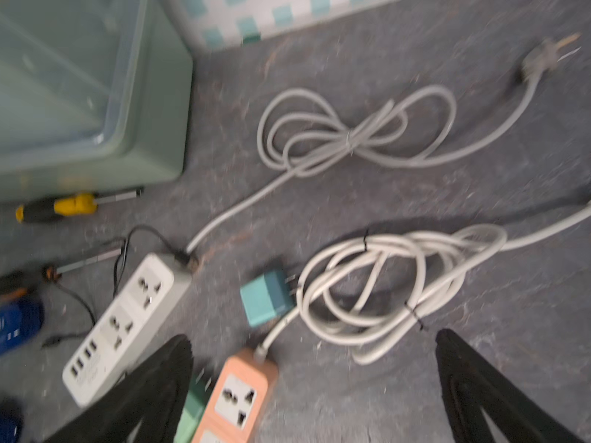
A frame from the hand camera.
The camera is separated from the teal adapter near column 267, row 299 by 26.1 cm.
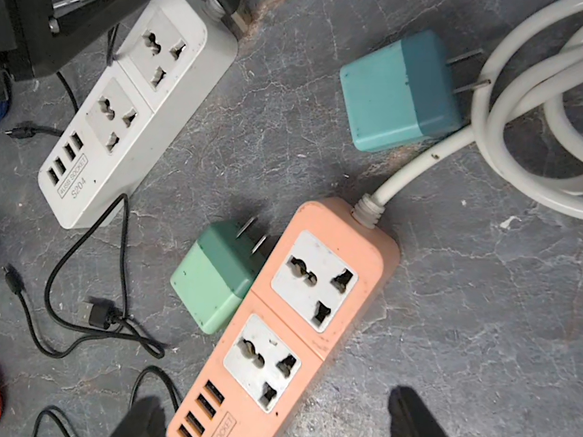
The camera is separated from pixel column 378, row 232 by 22.9 cm.
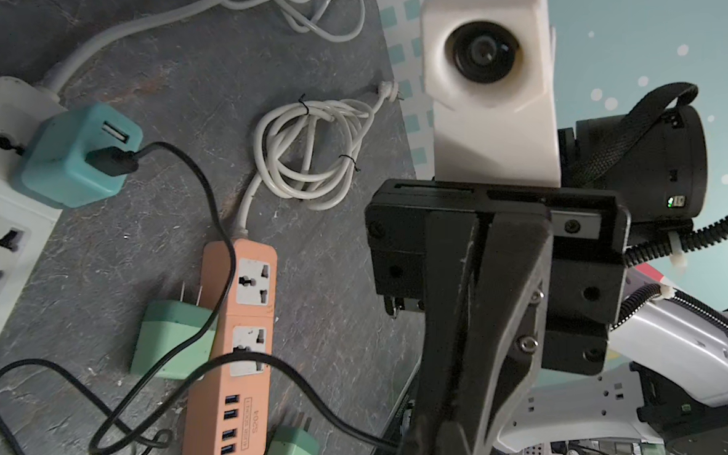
The camera is separated from the teal adapter near column 74, row 156 by 21.0 cm.
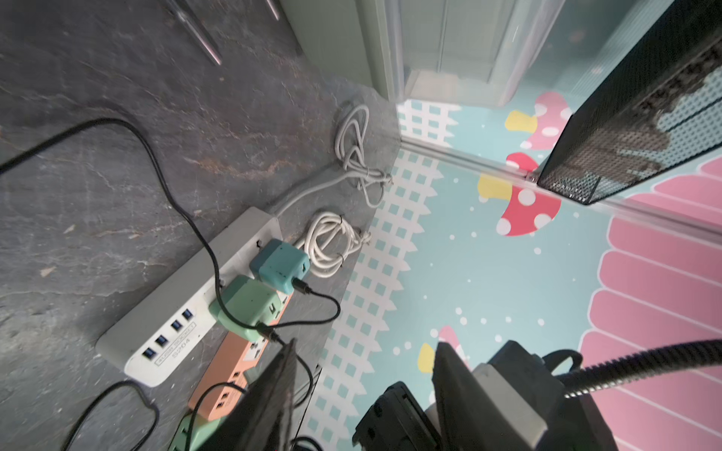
The camera is separated from the green adapter near column 243, row 304 by 22.0 cm.
